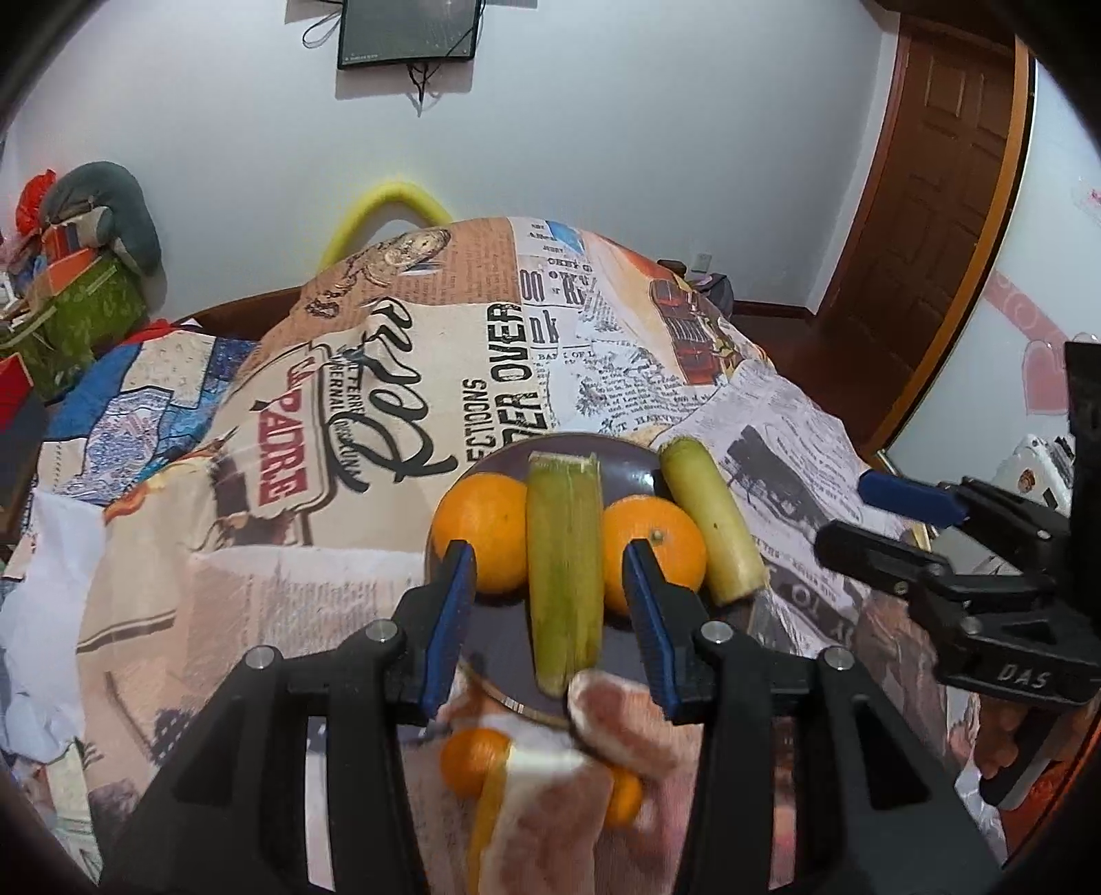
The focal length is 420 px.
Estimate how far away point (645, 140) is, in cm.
118.6
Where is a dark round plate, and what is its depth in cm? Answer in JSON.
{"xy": [499, 635], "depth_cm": 20.3}
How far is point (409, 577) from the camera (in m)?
0.22
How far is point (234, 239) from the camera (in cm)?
97.2
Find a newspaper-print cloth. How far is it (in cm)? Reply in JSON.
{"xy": [441, 346], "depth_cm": 42.5}
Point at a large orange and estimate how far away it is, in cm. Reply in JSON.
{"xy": [483, 511], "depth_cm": 20.1}
